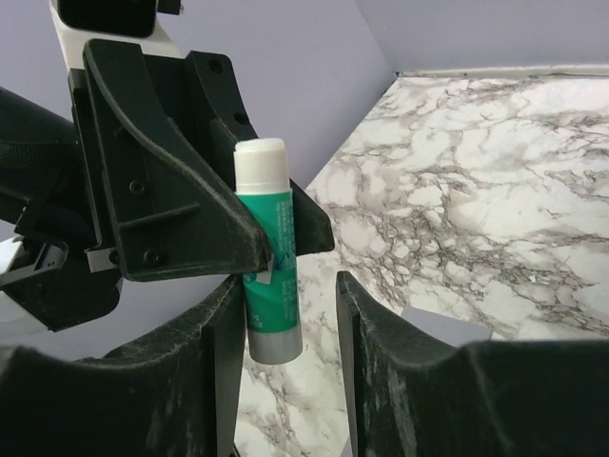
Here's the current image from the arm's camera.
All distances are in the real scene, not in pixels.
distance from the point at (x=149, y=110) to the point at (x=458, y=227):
450 mm
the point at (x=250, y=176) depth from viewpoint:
115 mm
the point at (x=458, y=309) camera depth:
441 mm
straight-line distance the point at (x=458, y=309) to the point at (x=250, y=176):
396 mm
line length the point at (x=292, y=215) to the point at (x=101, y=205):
96 mm
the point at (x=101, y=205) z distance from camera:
163 mm
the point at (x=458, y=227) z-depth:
505 mm
